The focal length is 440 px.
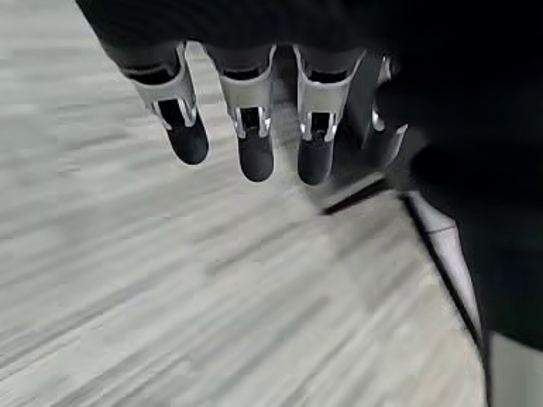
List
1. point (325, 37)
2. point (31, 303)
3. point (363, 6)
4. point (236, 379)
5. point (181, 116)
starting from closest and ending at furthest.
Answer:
point (363, 6)
point (325, 37)
point (181, 116)
point (31, 303)
point (236, 379)

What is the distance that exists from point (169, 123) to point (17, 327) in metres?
0.589

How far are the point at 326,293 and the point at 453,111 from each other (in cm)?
101.5

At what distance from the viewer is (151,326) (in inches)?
29.05

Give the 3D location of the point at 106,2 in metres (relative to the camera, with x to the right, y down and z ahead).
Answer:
(-0.028, -0.034, 0.081)

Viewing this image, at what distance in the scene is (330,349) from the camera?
39.25 inches

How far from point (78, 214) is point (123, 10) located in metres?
0.698

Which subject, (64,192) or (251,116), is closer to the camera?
(251,116)

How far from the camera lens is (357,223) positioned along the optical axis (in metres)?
1.211

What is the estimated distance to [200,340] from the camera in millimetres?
787

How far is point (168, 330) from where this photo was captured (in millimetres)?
754

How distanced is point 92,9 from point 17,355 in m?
0.653

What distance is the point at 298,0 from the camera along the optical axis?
72 millimetres

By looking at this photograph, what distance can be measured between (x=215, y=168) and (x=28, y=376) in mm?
496

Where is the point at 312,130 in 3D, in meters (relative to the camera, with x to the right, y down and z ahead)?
(0.015, -0.027, 0.166)

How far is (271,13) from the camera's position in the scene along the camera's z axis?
0.077 metres

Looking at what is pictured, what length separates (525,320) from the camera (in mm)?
66

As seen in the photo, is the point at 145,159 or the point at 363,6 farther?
the point at 145,159

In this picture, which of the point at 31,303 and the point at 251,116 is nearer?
the point at 251,116

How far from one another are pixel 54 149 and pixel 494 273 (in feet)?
2.510

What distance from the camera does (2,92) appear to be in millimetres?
704

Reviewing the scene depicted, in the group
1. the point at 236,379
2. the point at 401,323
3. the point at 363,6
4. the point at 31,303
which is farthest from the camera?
the point at 401,323

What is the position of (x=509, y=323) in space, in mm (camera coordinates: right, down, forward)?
(39, 19, 69)
